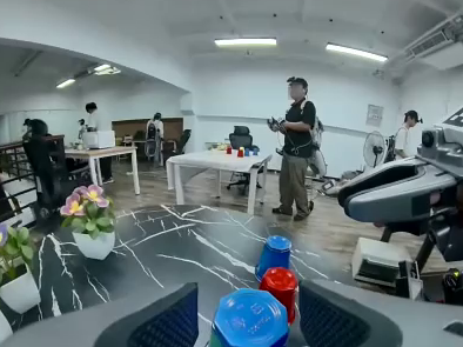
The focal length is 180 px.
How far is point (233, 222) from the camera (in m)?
0.539
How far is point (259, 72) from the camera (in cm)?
383.6
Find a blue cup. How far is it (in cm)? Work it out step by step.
Pixel: (275, 255)
Opposite edges: (259, 257), (289, 259)
Span in the image = √((289 - 259)² + (259 - 257)²) = 30 px
True span ≈ 5.4 cm
Depth = focal length · true span / span in the image = 180 · 5.4 / 30 = 32.4 cm
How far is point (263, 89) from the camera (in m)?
3.960
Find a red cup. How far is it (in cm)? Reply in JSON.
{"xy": [277, 281], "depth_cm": 23.0}
